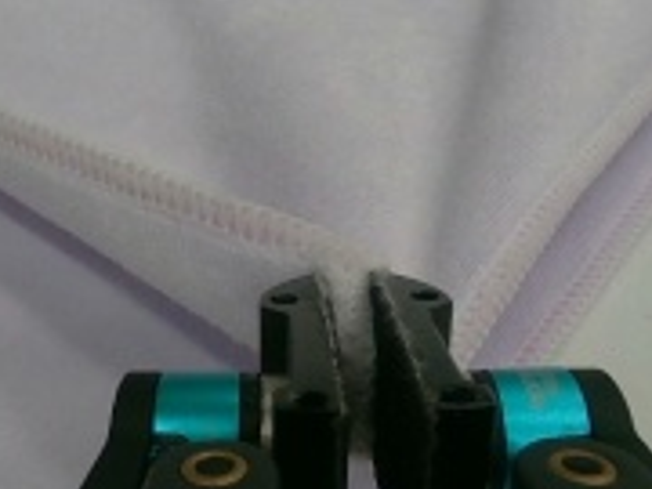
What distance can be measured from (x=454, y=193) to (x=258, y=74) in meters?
0.059

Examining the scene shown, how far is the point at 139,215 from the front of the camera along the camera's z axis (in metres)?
0.141

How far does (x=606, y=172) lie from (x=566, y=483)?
0.400 feet

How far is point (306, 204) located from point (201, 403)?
0.292 feet

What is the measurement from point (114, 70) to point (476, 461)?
15.5 cm

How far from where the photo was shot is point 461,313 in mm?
136

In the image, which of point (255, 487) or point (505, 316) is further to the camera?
point (505, 316)

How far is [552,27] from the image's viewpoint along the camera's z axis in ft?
0.668

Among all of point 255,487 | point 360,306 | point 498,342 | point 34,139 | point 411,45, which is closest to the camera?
point 255,487

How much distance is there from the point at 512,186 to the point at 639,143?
37 mm

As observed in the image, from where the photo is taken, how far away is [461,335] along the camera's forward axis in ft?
0.433

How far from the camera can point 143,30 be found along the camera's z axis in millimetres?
209

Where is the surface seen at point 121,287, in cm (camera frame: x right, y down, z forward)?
(-4.3, 0.9, 16.2)

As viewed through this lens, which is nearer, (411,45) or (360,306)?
(360,306)

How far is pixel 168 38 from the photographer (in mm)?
207

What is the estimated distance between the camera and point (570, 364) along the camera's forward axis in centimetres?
14.2

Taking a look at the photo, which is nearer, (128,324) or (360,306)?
(360,306)

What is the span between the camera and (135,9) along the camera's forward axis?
0.215 metres

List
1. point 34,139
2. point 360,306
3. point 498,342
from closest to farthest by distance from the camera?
1. point 360,306
2. point 498,342
3. point 34,139

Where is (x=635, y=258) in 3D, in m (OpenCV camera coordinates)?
(0.063, 0.003, 0.166)

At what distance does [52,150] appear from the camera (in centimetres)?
15.5

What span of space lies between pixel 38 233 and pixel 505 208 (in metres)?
0.101

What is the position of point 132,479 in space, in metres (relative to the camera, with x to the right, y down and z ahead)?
(-0.019, 0.023, 0.073)
